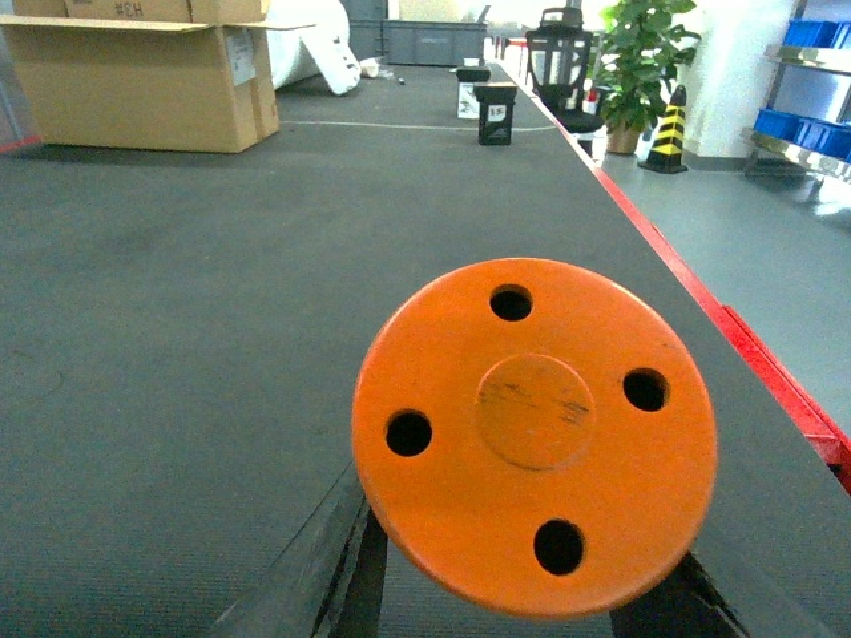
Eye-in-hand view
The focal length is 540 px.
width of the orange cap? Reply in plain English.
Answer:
About 4.6cm across.
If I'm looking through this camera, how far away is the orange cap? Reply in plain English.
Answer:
Close to 6.7cm.
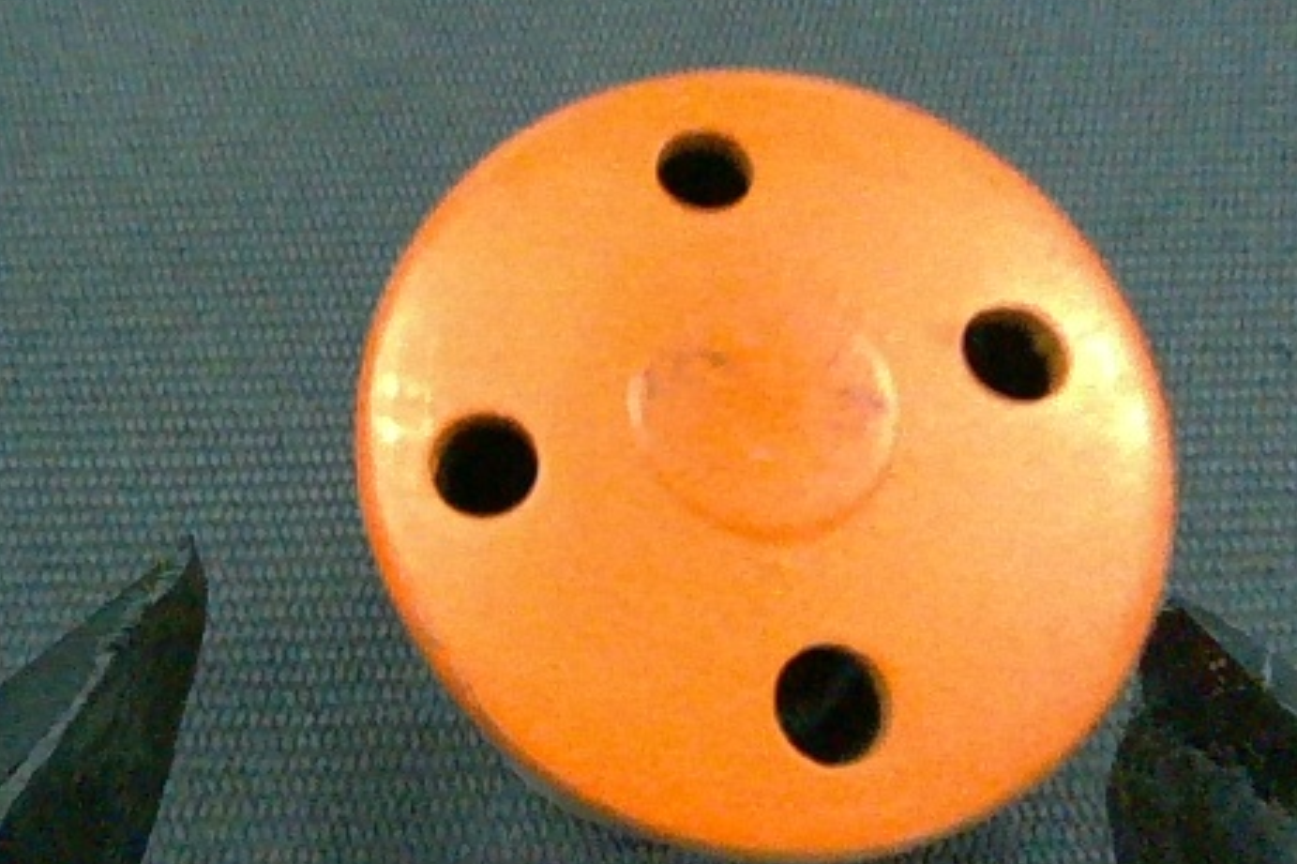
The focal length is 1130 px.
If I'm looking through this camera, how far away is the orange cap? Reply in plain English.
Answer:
Close to 6.9cm.
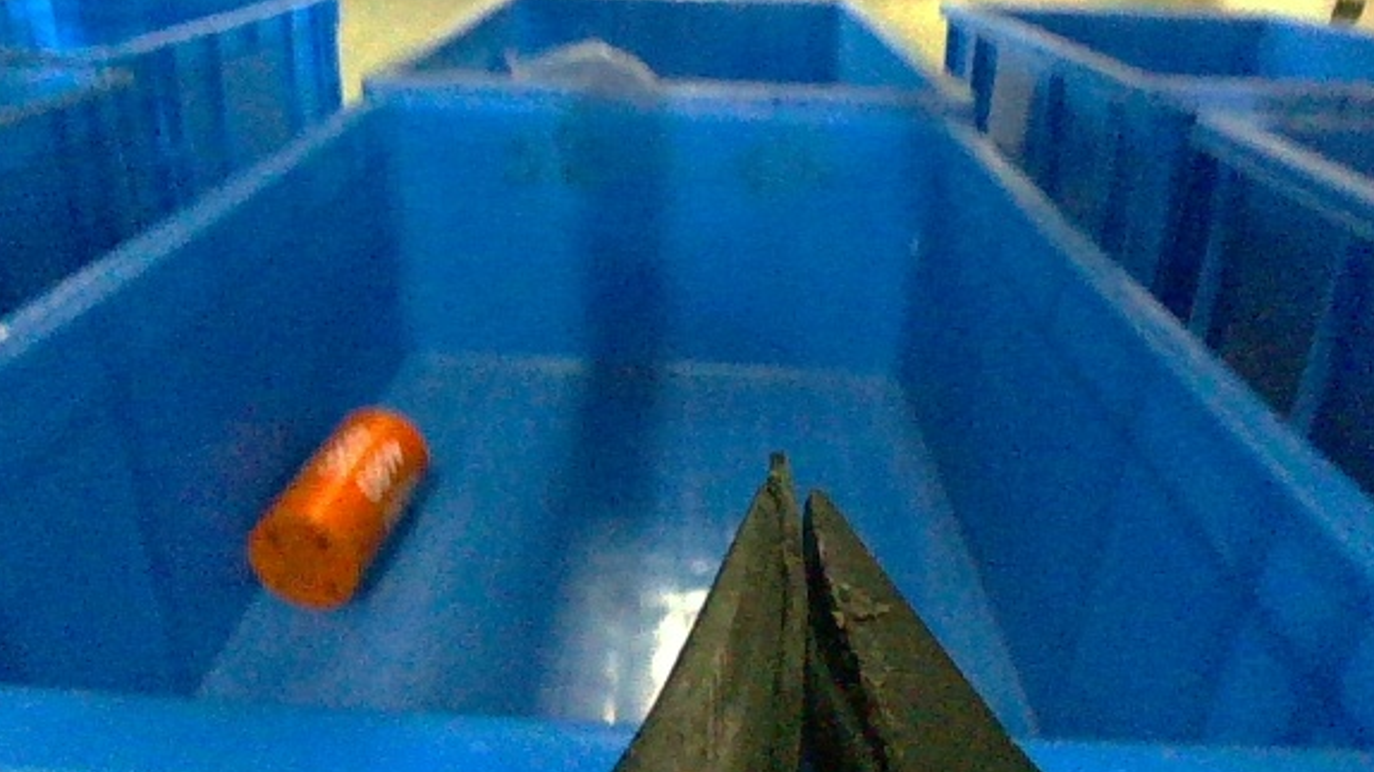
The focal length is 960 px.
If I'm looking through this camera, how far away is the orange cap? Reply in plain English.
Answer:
Close to 37.5cm.
